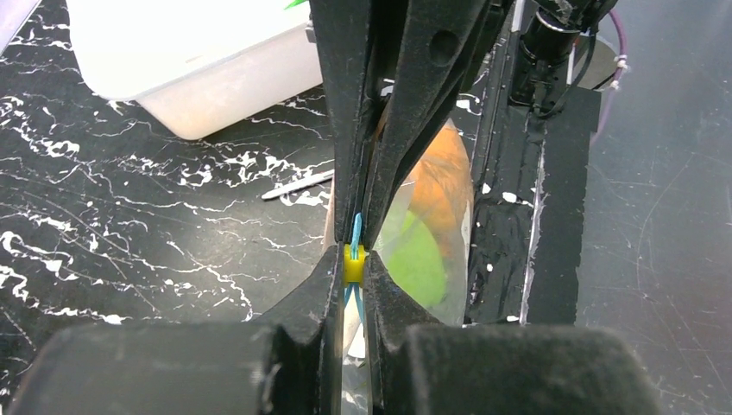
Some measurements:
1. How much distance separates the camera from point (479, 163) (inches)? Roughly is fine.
Estimated at 18 in.
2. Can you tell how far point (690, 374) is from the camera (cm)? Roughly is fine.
Roughly 37 cm from the viewpoint.
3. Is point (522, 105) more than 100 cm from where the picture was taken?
no
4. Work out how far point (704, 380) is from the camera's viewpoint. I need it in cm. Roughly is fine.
About 37 cm.
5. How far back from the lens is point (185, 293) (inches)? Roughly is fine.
That's 16 in.
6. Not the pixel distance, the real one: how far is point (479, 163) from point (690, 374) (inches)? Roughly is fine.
Around 12 in, point to point.
